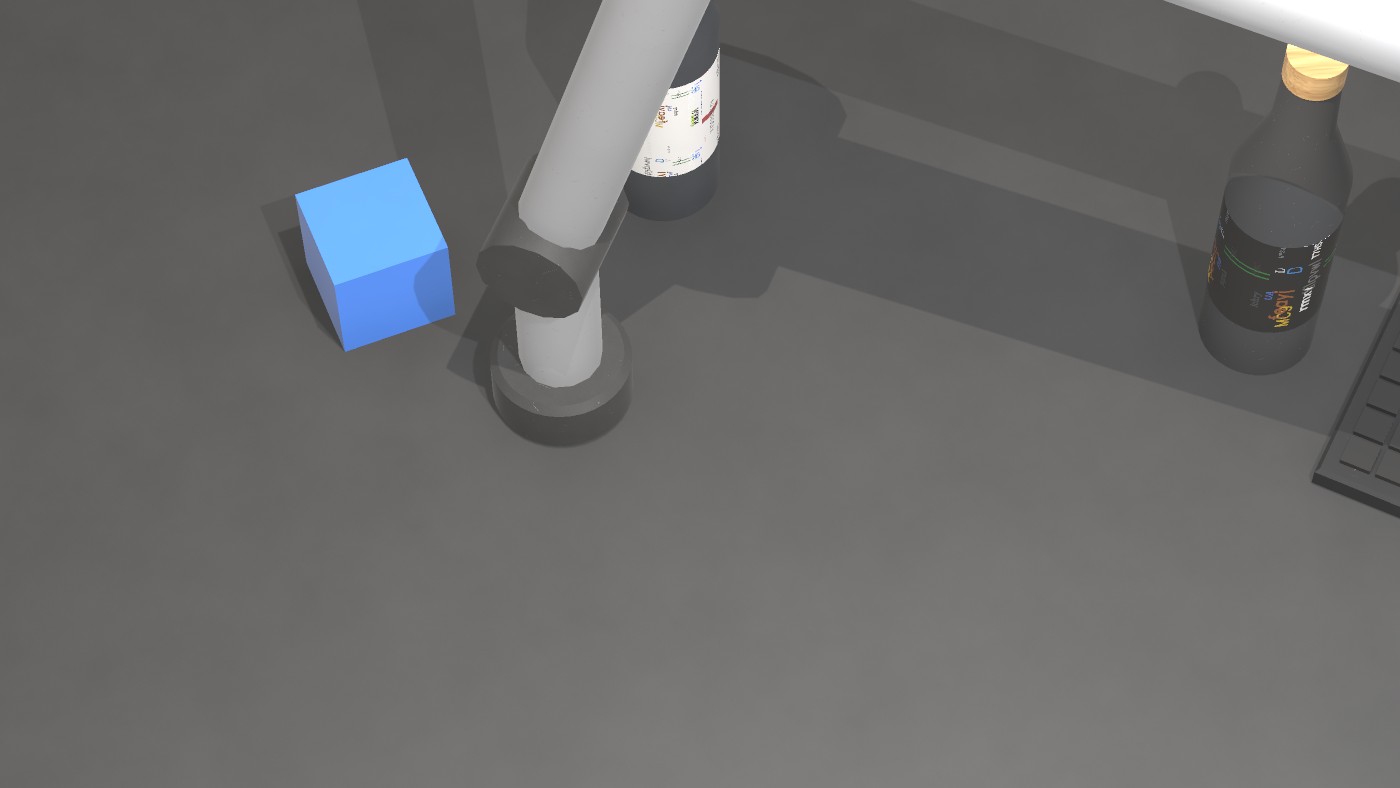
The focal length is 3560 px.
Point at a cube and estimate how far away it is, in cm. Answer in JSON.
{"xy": [376, 254], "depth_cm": 181.2}
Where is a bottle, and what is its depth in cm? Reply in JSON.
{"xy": [1279, 224], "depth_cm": 173.1}
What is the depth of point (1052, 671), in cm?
175.0
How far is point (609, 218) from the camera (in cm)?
171.4
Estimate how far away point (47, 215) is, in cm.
190.1
